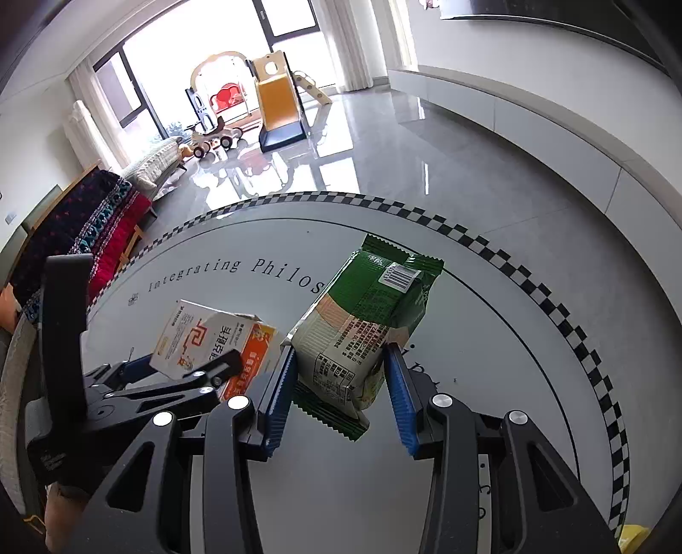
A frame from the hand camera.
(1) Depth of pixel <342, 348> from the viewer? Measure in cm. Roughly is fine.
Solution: Somewhere near 11 centimetres.
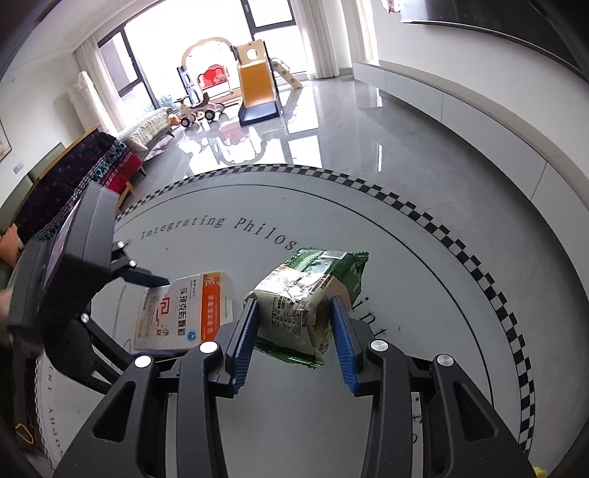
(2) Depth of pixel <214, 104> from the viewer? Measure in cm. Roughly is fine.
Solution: Somewhere near 207 centimetres.
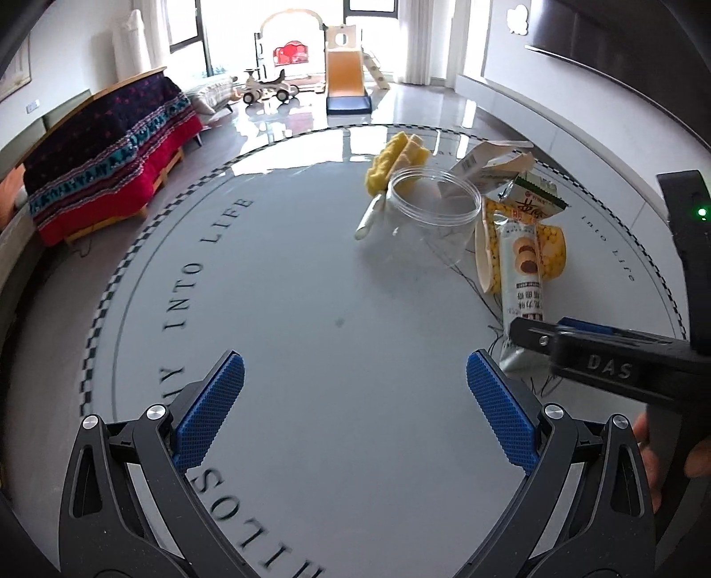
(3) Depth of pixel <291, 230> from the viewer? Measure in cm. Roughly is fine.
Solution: Somewhere near 26 centimetres.
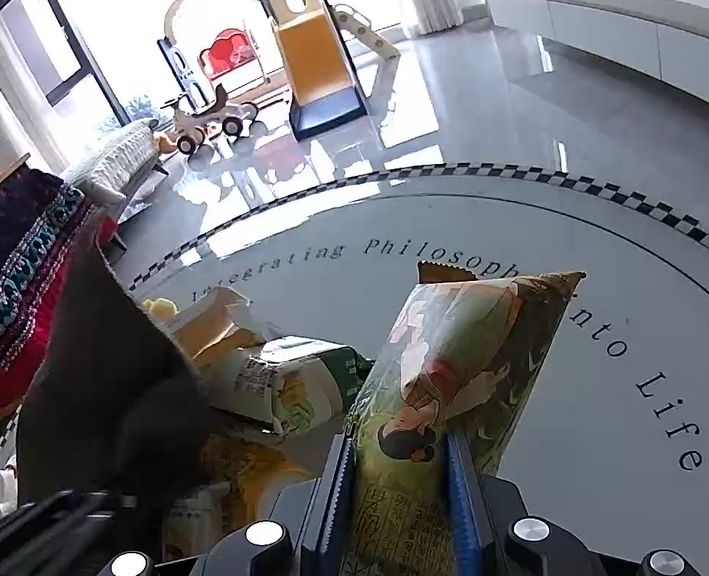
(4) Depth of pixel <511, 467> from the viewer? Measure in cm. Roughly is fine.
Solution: Somewhere near 19 centimetres.
